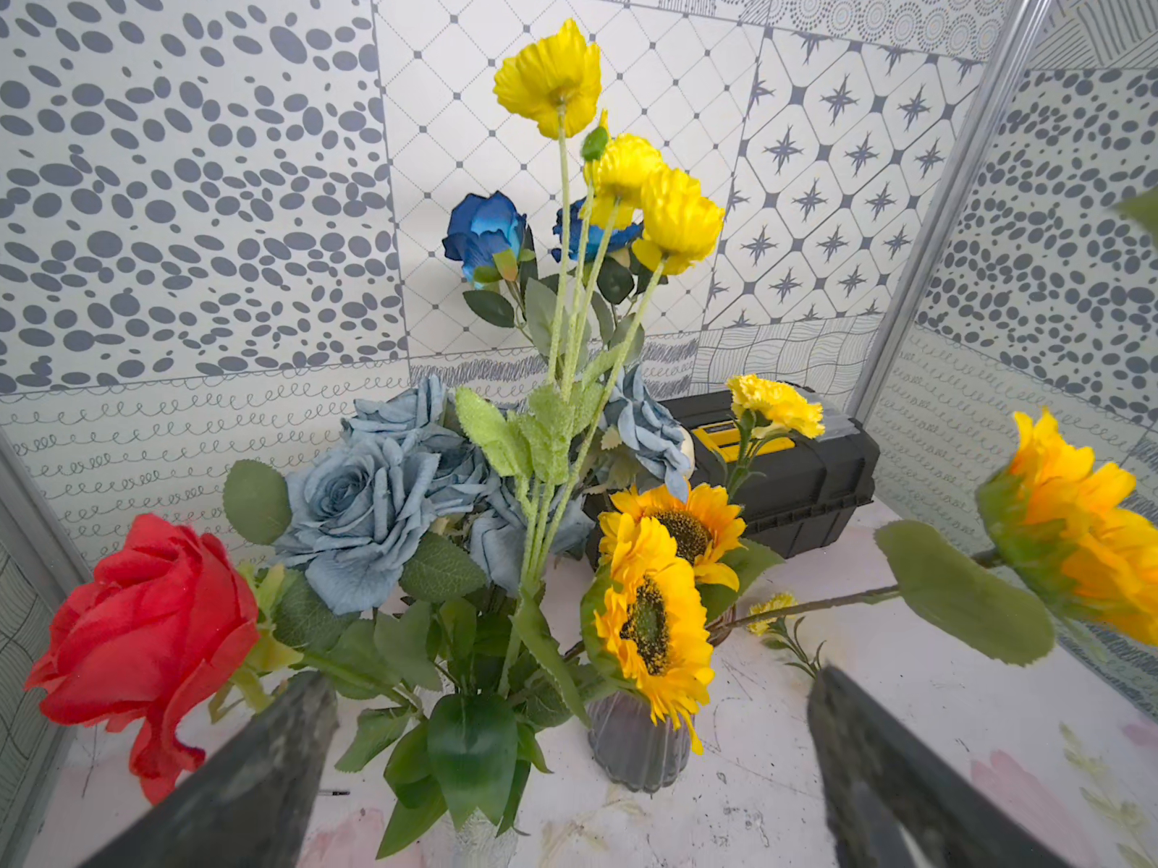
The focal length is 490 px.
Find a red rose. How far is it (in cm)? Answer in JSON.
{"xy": [153, 634], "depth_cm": 14.9}
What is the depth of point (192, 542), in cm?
16.2
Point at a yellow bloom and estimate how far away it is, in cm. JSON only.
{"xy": [548, 79], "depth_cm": 25.7}
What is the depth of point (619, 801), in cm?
45.9
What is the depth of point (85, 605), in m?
0.168
